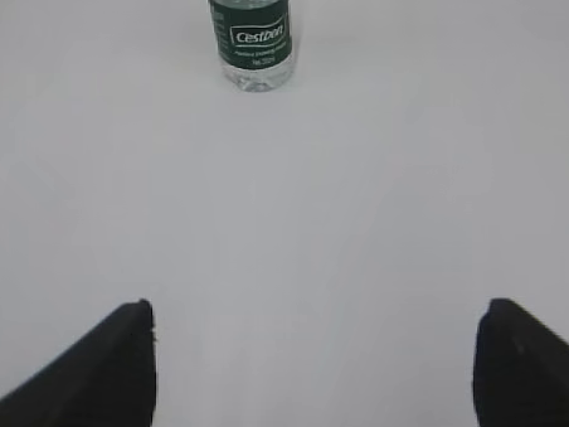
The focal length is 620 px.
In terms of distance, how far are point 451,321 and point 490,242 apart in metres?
0.06

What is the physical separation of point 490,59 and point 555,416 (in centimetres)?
44.7

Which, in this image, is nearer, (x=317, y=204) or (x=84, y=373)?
(x=84, y=373)

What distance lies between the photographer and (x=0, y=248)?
1.352ft

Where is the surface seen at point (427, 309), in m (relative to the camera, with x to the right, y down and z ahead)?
(0.085, 0.057, 0.364)

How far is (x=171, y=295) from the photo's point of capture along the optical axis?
1.255 feet

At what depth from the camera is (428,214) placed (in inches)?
15.85

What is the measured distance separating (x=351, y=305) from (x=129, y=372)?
273mm

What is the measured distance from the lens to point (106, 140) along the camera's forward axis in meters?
0.46

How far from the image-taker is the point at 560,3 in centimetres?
52.1

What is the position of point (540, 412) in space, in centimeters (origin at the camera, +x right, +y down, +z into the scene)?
(3.7, 2.9, 9.0)

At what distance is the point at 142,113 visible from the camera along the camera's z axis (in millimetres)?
477

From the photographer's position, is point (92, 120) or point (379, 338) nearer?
point (379, 338)

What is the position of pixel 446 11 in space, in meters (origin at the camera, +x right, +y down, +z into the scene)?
(0.140, -0.174, 0.524)

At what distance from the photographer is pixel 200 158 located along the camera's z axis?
1.467 feet

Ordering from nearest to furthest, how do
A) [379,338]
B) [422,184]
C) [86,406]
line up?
[86,406]
[379,338]
[422,184]

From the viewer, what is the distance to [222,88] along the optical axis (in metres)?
0.49

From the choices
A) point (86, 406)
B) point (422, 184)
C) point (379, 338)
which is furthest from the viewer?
point (422, 184)

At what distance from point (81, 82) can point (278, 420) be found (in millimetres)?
316

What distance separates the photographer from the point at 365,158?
43.6 centimetres

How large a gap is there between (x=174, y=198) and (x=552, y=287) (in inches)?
9.82

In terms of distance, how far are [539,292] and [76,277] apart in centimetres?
28.3
